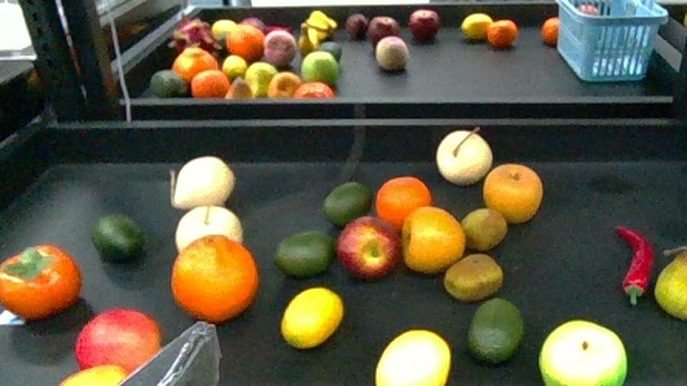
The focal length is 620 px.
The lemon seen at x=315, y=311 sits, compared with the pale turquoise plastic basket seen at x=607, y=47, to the left in the photo.
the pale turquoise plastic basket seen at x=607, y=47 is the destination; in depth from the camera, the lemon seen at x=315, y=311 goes farther
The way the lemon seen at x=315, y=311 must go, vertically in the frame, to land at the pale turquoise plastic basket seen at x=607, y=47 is up.
